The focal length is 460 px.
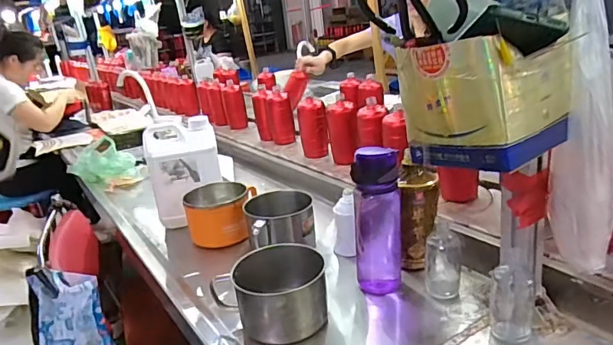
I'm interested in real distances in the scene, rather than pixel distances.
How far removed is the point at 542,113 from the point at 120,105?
262.9cm

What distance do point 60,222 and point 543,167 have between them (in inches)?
39.80

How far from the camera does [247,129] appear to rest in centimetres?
179.7

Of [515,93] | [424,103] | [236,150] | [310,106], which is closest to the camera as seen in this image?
[515,93]

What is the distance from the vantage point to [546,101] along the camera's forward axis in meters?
0.475

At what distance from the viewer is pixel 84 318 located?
0.767 m

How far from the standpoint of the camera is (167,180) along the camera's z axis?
0.990m

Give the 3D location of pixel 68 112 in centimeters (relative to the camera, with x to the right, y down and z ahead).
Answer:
(-110.9, -28.0, 214.2)

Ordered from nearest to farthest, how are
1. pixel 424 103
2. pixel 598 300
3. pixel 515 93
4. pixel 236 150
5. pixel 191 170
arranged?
pixel 515 93, pixel 424 103, pixel 598 300, pixel 191 170, pixel 236 150

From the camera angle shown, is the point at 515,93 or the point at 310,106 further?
the point at 310,106

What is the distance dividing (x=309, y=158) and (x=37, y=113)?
4.465ft

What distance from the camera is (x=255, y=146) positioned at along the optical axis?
4.968ft

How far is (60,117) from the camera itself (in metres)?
2.091

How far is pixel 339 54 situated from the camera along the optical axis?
2029mm

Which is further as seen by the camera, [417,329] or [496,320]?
[417,329]

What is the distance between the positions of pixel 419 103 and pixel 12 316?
4.904ft

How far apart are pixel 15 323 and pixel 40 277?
2.844 feet

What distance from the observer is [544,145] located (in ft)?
1.618

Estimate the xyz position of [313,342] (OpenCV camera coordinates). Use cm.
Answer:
(1.1, 24.8, 67.1)

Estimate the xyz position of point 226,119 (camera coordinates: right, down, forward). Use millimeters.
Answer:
(-318, -211, 1825)

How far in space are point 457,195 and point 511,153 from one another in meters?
0.518

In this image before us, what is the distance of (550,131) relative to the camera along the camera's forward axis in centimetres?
49.8
